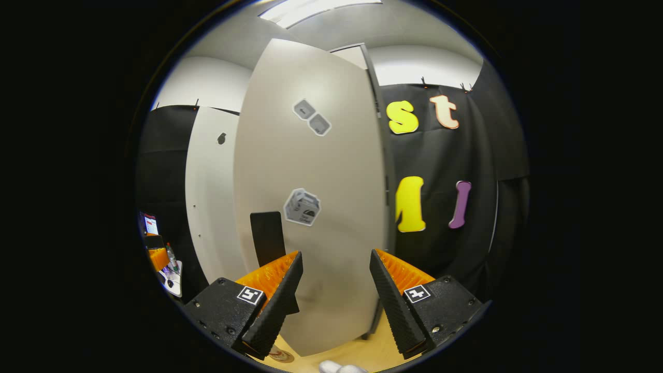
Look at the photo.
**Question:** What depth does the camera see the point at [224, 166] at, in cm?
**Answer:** 43.9 centimetres.

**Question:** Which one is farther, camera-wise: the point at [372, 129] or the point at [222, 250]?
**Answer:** The point at [222, 250].

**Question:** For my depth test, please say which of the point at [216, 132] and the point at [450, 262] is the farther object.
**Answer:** The point at [450, 262].

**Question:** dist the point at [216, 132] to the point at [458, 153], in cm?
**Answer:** 116.4 centimetres.

